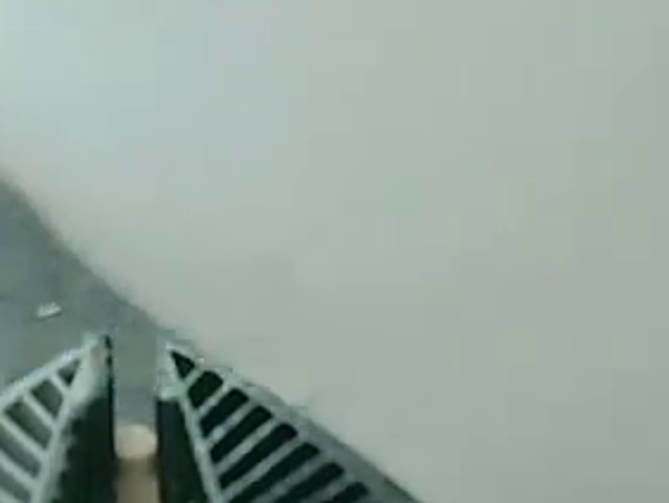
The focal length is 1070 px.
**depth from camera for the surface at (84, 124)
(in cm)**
59.1 centimetres.

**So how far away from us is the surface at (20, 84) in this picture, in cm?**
60.2 centimetres.

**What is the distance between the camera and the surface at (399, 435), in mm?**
570 millimetres.

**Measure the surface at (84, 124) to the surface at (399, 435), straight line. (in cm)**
24.2 centimetres.

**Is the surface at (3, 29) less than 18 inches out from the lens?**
No.

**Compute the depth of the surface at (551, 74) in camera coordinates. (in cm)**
46.9 centimetres.

